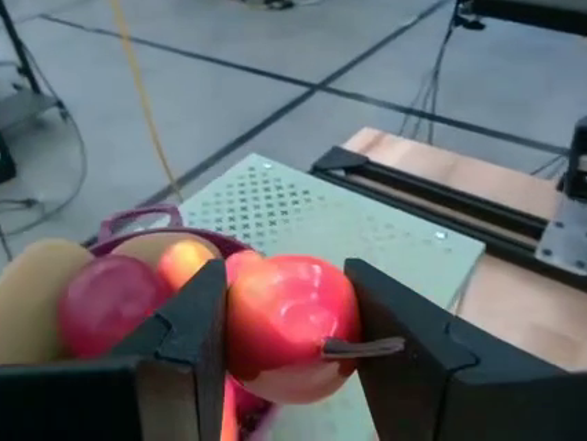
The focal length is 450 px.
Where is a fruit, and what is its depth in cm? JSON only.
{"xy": [291, 310], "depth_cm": 8.3}
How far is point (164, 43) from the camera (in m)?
3.69
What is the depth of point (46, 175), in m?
2.33
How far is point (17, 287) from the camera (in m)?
0.20
